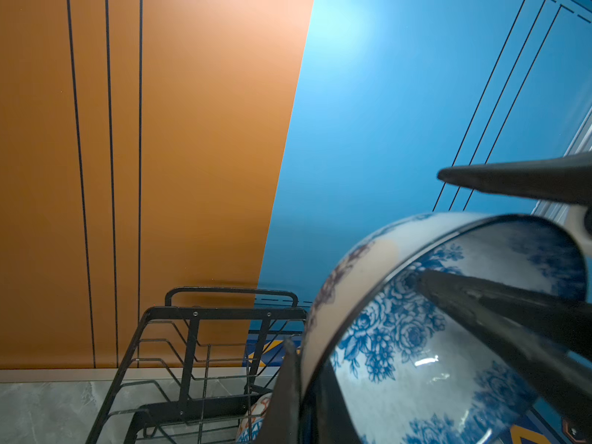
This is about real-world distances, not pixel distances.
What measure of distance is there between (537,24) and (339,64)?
342 mm

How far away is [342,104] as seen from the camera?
38.6 centimetres

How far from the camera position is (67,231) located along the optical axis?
39.5 centimetres

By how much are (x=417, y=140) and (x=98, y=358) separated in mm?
704

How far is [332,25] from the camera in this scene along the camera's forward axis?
13.48 inches

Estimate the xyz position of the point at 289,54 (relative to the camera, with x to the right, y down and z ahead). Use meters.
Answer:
(-0.009, -0.221, 0.348)

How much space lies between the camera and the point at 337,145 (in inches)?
16.16

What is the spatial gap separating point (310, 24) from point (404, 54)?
0.498ft

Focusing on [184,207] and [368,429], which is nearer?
[368,429]

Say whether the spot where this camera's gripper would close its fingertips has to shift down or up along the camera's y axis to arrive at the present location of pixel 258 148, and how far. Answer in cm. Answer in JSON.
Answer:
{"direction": "up", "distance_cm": 15.7}

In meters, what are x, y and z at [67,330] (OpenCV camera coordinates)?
(-0.403, 0.180, 0.462)

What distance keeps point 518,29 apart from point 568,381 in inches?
21.51

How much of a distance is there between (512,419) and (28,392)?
2.098ft

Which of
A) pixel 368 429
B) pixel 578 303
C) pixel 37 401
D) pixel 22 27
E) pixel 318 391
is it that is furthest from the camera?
pixel 37 401

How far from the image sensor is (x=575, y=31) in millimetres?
399

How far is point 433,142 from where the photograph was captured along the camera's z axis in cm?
43.7

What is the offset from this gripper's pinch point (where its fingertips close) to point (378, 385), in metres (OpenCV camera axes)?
(0.039, 0.030, 0.033)

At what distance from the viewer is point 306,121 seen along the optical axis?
1.272 ft

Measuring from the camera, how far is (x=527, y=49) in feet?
1.306

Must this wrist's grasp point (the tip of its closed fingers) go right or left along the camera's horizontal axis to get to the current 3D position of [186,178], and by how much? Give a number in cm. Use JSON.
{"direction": "left", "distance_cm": 17.2}

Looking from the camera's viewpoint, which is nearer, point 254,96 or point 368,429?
point 368,429

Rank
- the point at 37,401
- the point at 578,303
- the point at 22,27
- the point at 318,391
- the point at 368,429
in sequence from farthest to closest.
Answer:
1. the point at 37,401
2. the point at 22,27
3. the point at 368,429
4. the point at 578,303
5. the point at 318,391

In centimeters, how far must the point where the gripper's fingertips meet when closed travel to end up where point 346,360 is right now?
4.0

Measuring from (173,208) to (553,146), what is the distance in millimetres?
738

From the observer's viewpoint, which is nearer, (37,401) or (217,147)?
(217,147)

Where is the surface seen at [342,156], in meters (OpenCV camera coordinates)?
(0.079, -0.104, 0.419)

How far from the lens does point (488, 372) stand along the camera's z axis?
0.120 meters
